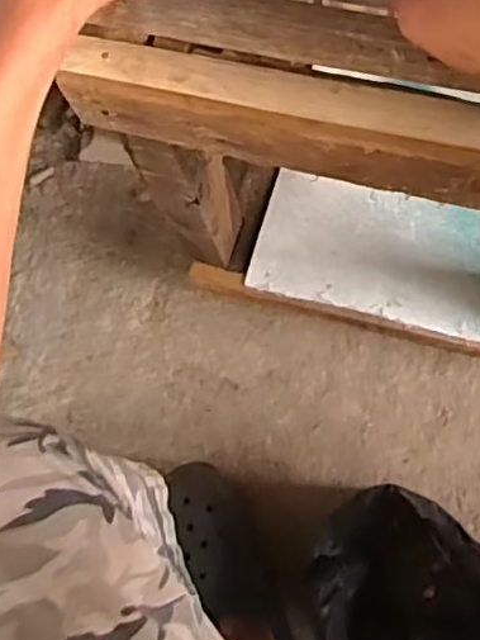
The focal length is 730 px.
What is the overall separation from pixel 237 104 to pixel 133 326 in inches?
23.07

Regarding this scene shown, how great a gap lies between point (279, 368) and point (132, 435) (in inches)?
7.19

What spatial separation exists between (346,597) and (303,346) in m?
0.265

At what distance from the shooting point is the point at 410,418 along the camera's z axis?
0.863 meters

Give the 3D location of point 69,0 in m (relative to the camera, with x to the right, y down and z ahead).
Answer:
(-0.082, -0.151, 0.335)

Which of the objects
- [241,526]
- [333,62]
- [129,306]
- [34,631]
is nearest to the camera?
[333,62]

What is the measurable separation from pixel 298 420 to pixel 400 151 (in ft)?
1.842

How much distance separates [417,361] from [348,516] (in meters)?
0.195

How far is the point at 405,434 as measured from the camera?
33.98 inches

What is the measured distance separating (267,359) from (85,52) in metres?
0.561

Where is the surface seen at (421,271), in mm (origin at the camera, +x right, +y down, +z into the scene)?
(194, -52, 775)

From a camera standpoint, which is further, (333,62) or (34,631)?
(34,631)

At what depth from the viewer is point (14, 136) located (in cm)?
33.7

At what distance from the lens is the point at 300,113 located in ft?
1.196

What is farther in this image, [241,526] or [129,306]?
[129,306]

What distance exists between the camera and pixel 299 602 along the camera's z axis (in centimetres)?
82.8

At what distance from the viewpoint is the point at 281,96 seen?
36.5cm

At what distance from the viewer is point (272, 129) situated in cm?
37.8

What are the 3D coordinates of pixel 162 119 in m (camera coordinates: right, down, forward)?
(-0.043, -0.113, 0.404)

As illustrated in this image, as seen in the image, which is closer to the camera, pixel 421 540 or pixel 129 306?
pixel 421 540

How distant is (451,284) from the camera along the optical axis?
770 millimetres

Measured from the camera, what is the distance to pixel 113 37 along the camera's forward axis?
0.395 meters

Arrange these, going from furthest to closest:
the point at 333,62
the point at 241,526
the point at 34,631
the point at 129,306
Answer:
the point at 129,306, the point at 241,526, the point at 34,631, the point at 333,62
